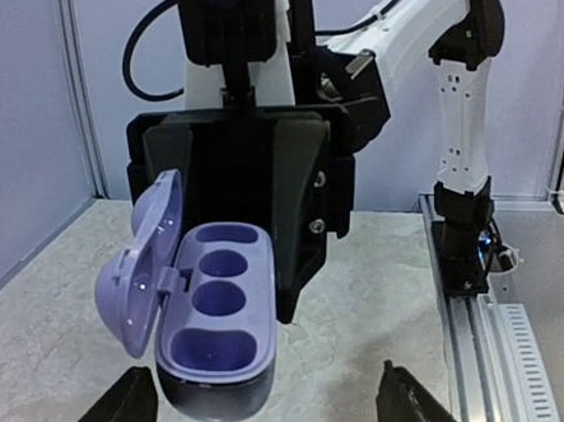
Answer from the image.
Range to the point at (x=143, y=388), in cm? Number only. 8.8
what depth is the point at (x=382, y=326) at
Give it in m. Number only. 0.555
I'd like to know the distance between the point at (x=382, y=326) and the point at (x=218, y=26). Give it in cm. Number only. 48.9
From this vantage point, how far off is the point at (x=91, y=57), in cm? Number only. 84.4
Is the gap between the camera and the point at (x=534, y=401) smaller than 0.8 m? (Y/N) Y
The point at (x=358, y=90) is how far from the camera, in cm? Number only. 28.8
